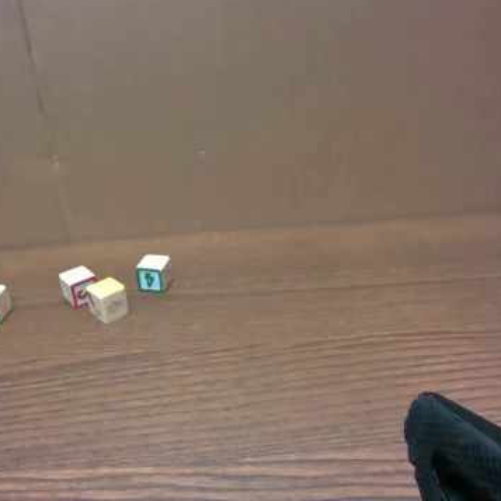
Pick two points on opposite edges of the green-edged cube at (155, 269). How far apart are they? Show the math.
Real size: about 4.0 cm
Opposite edges: (155, 256), (155, 292)
Apparent size = 292 - 256 = 36 px
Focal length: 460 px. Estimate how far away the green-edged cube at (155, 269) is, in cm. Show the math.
Depth = focal length * real size / apparent size = 460 * 4.0 / 36 = 51.1 cm
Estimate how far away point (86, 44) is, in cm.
53.0
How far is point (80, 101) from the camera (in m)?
0.559
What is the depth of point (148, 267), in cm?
49.1
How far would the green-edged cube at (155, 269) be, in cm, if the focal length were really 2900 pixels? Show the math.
Depth = focal length * real size / apparent size = 2900 * 4.0 / 36 = 322.2 cm
